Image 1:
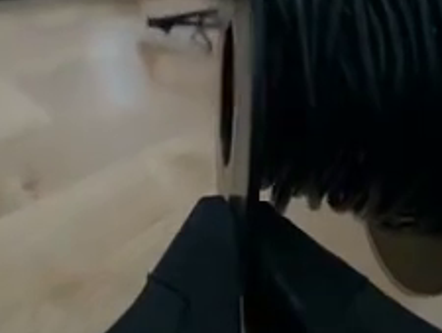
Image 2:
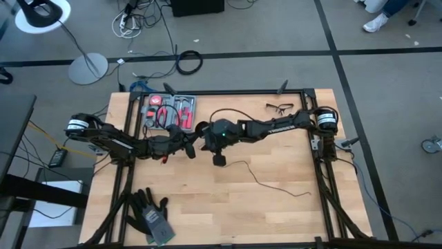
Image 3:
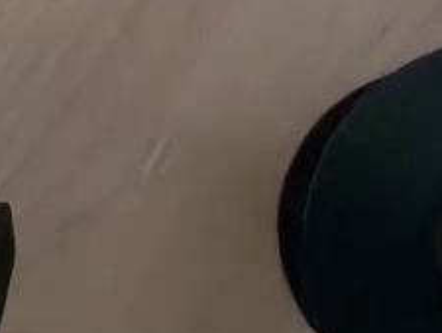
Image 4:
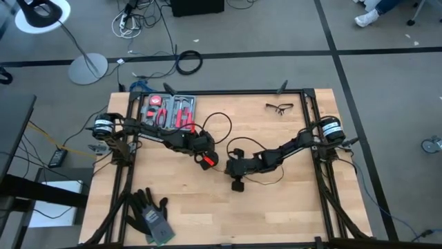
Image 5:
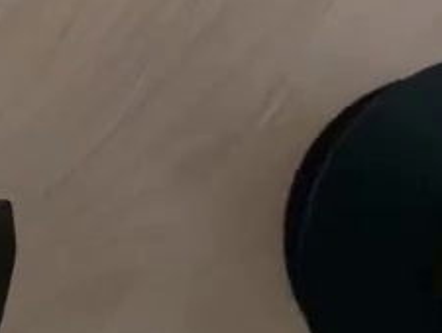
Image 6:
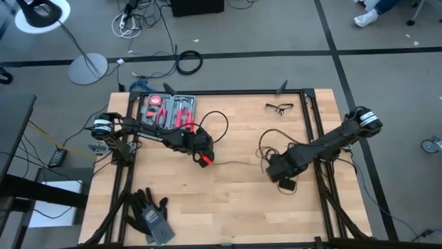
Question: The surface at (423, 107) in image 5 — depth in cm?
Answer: About 10.3 centimeters

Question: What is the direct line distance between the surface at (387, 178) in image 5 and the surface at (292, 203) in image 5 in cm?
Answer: About 3.1 centimeters

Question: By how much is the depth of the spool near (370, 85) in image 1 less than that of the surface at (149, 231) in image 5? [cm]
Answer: 2.6 centimeters

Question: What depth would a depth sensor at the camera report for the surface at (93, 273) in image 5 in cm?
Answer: About 13.6 centimeters

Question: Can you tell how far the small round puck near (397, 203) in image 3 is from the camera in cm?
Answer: About 10.5 centimeters

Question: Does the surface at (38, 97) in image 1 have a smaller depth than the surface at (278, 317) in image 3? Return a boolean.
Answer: False

